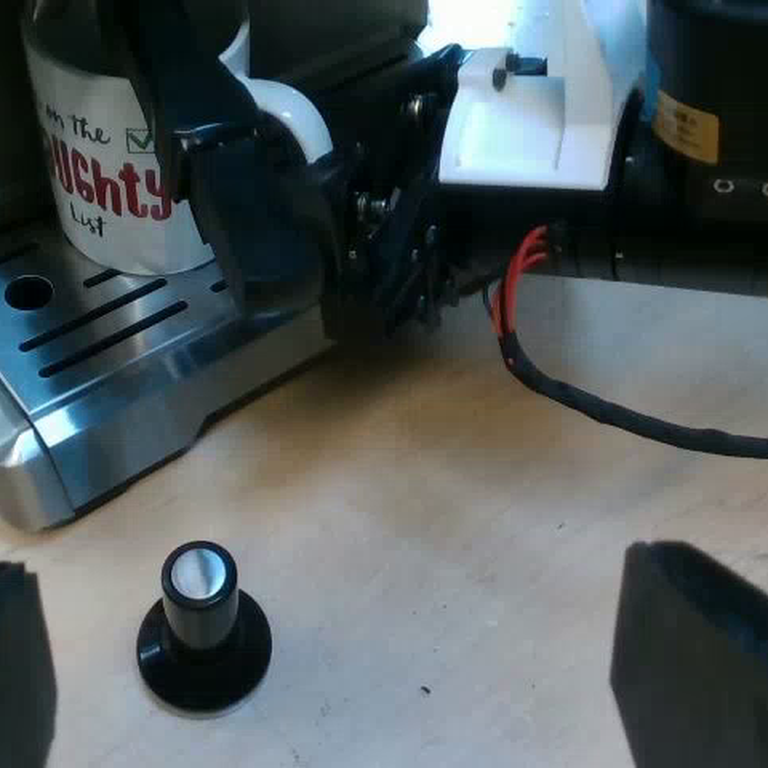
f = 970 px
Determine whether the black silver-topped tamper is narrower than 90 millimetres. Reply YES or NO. YES.
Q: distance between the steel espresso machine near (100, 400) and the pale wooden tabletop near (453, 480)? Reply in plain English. Somewhere around 154 millimetres.
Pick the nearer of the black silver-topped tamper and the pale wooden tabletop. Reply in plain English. The black silver-topped tamper is nearer the lens.
